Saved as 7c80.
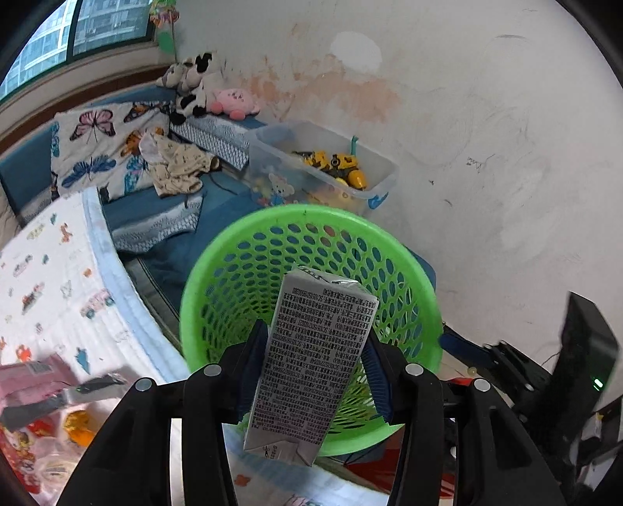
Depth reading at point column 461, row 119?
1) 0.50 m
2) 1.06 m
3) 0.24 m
1) 0.50 m
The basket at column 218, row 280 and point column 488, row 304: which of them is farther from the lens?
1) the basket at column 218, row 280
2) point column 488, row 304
2) point column 488, row 304
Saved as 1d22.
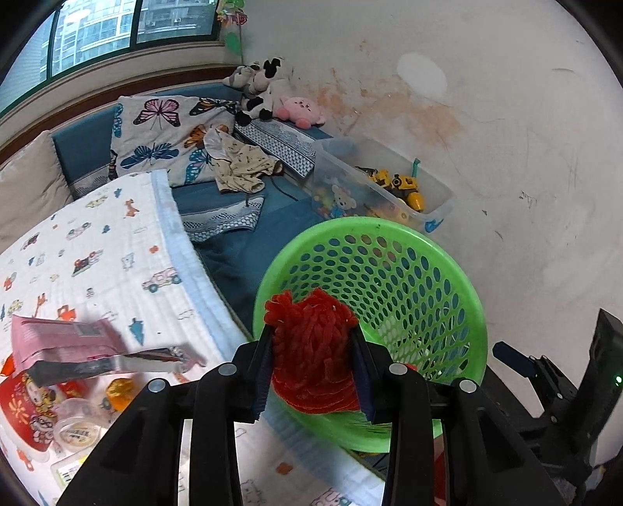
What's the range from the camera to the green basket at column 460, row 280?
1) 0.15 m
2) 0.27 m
2) 0.27 m
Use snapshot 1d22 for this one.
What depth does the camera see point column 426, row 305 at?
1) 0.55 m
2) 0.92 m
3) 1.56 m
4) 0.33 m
4) 0.33 m
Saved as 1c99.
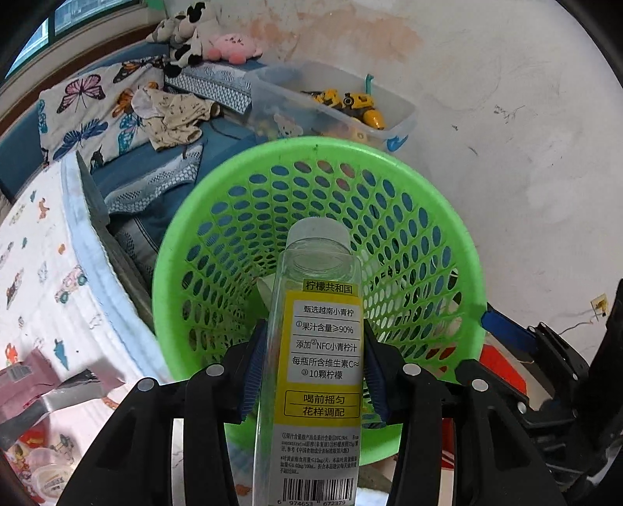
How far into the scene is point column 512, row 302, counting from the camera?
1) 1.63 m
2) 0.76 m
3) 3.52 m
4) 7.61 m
2) 0.76 m
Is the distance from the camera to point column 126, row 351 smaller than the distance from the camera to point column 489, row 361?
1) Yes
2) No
1) Yes
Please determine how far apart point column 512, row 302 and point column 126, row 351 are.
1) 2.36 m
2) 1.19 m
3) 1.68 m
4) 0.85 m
2) 1.19 m
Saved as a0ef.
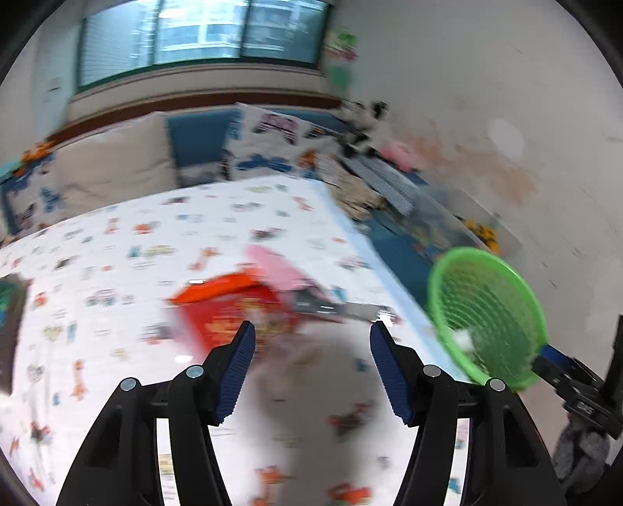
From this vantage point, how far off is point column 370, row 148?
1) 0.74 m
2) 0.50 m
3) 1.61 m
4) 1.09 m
4) 1.09 m
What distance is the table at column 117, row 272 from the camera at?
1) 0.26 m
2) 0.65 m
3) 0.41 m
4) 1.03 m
1) 0.26 m
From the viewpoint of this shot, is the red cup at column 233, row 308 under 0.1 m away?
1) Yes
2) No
2) No
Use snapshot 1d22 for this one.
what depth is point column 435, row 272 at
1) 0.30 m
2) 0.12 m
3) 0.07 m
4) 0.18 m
1) 0.30 m
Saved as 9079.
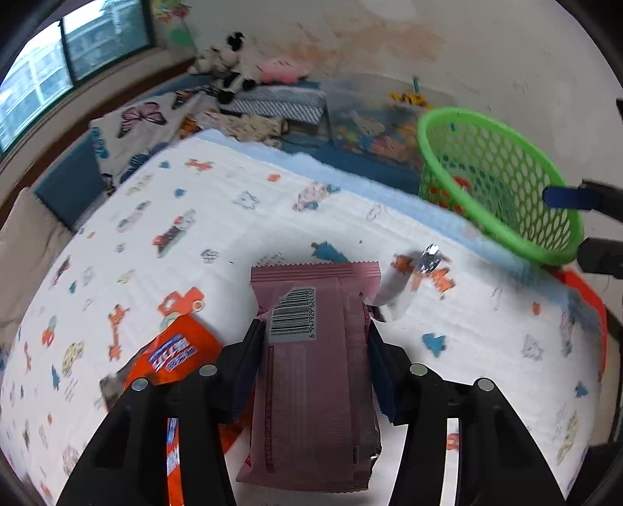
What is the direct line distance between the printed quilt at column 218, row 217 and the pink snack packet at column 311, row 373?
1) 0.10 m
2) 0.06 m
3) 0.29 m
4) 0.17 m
4) 0.17 m
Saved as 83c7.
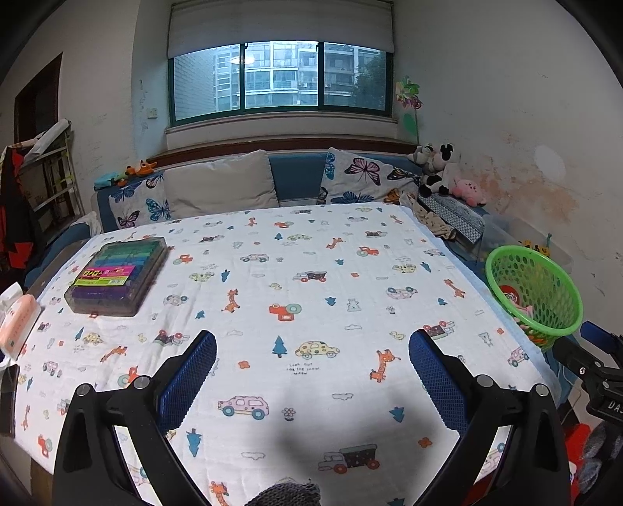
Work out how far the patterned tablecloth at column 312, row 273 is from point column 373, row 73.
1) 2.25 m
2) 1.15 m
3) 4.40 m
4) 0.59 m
1) 2.25 m
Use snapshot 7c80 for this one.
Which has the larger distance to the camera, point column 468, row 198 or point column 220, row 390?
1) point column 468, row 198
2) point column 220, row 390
1) point column 468, row 198
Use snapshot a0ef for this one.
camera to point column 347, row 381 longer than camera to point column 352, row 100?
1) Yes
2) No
2) No
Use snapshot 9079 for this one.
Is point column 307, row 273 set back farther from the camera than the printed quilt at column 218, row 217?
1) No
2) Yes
1) No
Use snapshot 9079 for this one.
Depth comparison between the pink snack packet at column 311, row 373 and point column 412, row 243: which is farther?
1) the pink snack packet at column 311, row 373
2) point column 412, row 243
2) point column 412, row 243
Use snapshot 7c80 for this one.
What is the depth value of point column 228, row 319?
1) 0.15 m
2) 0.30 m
2) 0.30 m
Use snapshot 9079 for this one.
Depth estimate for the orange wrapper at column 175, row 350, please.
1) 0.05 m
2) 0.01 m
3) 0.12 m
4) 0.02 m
3) 0.12 m
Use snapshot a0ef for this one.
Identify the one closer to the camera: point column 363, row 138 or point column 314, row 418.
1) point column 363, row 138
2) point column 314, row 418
2) point column 314, row 418
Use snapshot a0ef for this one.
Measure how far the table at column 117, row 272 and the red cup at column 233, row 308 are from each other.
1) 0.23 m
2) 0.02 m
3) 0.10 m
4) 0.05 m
1) 0.23 m
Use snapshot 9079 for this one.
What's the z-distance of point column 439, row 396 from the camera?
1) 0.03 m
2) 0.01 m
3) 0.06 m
3) 0.06 m
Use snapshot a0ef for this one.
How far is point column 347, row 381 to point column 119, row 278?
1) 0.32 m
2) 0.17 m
1) 0.32 m
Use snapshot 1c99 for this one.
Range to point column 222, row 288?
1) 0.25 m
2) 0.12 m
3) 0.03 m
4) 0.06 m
1) 0.25 m
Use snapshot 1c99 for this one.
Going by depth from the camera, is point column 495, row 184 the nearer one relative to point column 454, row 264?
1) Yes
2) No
2) No
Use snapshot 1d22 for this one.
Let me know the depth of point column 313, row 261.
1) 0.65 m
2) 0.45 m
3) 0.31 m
3) 0.31 m
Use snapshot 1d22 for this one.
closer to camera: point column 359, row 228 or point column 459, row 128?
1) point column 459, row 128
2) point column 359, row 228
2) point column 359, row 228
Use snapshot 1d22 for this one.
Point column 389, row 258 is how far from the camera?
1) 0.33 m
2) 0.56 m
1) 0.33 m
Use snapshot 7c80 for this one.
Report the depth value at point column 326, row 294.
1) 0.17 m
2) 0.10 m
2) 0.10 m
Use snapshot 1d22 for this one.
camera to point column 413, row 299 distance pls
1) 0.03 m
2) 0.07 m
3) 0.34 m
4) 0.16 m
3) 0.34 m
